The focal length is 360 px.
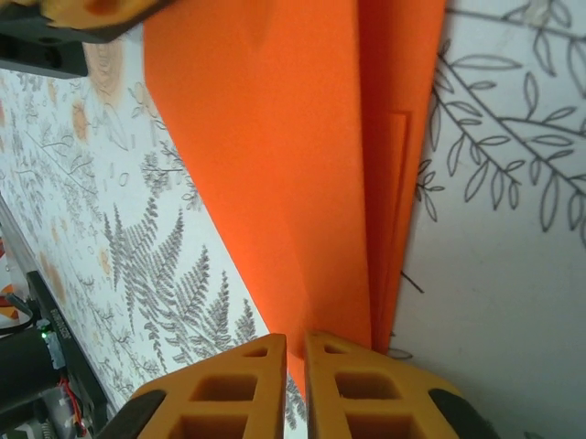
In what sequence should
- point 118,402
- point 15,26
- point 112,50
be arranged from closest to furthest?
1. point 15,26
2. point 112,50
3. point 118,402

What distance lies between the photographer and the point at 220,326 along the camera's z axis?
0.13m

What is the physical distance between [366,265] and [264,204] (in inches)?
1.28

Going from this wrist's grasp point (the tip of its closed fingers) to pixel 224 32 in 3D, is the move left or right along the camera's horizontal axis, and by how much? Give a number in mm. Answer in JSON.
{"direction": "left", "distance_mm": 18}

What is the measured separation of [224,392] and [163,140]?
93 millimetres

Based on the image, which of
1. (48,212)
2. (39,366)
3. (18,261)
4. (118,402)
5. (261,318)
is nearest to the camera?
(261,318)

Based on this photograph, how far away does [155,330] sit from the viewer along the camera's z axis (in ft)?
0.59

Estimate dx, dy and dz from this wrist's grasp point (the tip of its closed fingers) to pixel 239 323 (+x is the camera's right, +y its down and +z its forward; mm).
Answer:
(-19, 2, 30)

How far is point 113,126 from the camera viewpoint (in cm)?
16.2

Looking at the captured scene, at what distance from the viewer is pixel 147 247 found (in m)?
0.17

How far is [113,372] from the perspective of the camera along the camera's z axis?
0.854 ft

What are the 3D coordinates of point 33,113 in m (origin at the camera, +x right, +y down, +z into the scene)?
(-0.188, -0.076, 0.258)

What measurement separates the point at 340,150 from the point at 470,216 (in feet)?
0.09

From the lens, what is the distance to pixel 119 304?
214 mm

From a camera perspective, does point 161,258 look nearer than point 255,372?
No

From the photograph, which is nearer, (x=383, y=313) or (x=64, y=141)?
(x=383, y=313)

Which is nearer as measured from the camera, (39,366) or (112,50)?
(112,50)

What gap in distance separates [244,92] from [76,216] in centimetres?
19.9

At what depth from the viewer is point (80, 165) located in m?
0.21

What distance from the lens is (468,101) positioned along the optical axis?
0.06 meters

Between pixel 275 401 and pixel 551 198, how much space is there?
5.5 centimetres

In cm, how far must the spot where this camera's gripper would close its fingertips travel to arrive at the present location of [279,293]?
1.6

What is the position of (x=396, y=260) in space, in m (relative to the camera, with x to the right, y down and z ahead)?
(0.021, 0.008, 0.074)

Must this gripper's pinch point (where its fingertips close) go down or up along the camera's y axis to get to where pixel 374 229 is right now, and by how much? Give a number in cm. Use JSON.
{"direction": "up", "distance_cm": 3.2}

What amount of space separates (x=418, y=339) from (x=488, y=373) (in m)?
0.01

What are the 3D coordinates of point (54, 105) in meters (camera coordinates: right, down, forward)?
(-0.146, -0.069, 0.218)

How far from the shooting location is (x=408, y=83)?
2.50 inches
